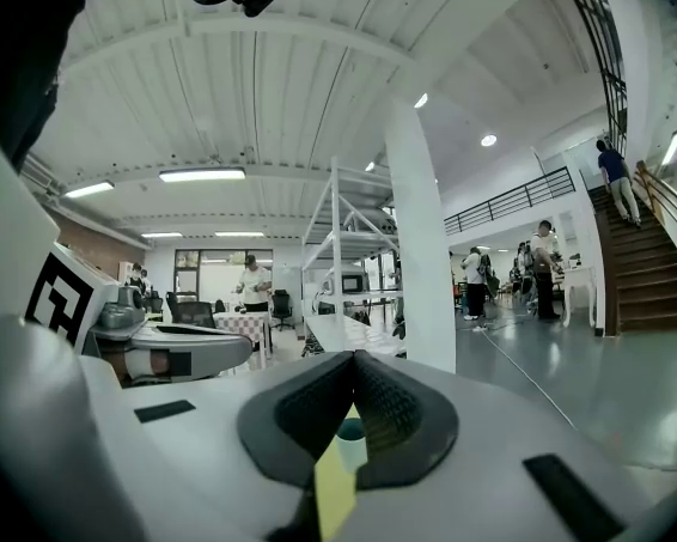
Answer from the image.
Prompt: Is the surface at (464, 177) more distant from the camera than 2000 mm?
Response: yes

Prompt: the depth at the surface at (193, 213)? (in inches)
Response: 139.3 in

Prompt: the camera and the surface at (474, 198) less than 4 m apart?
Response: no

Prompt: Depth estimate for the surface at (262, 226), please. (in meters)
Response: 4.364 m

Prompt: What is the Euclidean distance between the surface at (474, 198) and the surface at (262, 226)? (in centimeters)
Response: 696.2 cm

